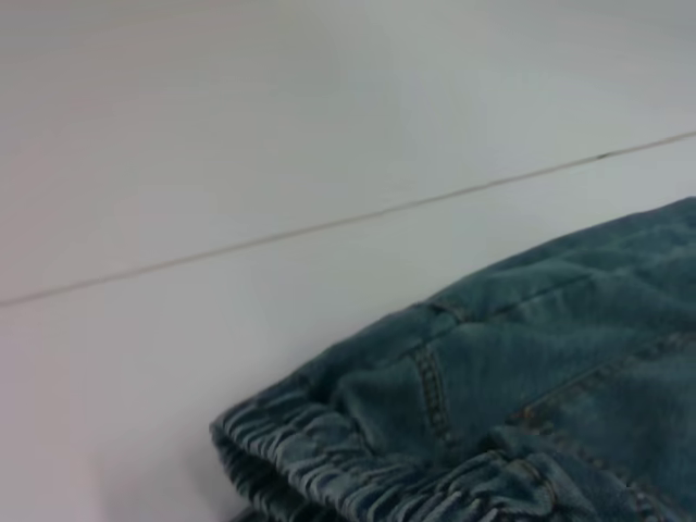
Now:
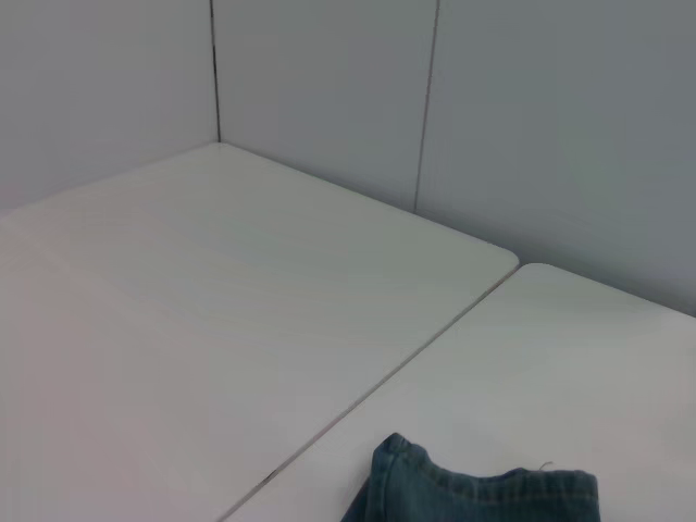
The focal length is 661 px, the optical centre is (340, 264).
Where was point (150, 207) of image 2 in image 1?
out of view
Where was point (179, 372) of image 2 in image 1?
[519, 83]
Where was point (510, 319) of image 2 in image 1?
out of view
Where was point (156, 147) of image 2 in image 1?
out of view
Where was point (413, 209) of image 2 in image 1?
out of view
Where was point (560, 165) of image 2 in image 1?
out of view
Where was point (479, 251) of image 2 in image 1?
out of view
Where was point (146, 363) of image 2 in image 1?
[486, 70]
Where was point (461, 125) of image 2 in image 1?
out of view
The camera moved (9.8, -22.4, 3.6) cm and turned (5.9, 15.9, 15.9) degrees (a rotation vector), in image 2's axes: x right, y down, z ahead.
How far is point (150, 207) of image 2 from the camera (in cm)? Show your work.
Same point in image 1: out of view, so can't triangulate
Depth by eye: about 91.6 cm
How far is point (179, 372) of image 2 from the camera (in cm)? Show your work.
Same point in image 1: (519, 83)
Lens distortion: small
Without the rotation = (519, 83) rotated by (-5.9, -15.9, -15.9) degrees = (288, 143)
Shift in y = 143 - 372 = -229 px
Pixels from centre = 143 - 264 = -121 px
Depth = (focal length * move down - pixels from centre * move ahead) / shift = (661 * (-22.4) - (-121) * 3.6) / (-229) = (-14806.4 - (-435.6)) / (-229) = -14370.8 / (-229) = 62.8 cm
